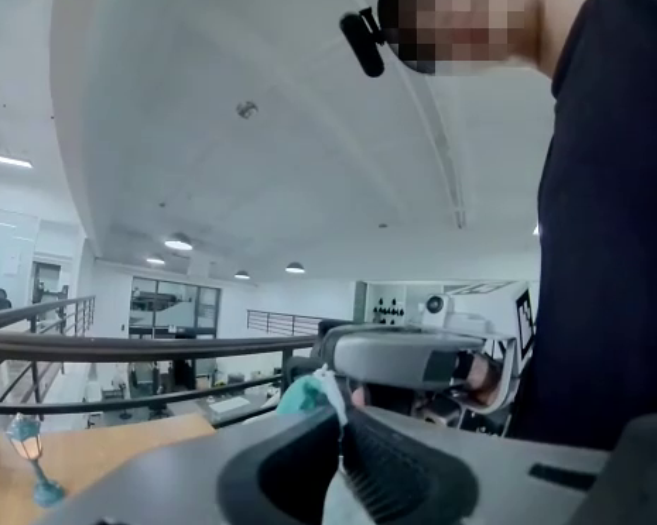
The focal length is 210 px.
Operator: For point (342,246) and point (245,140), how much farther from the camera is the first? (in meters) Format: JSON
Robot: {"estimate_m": 2.83}
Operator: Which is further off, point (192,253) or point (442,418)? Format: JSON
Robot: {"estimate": "point (192,253)"}
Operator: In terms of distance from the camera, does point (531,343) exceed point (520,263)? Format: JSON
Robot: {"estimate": false}
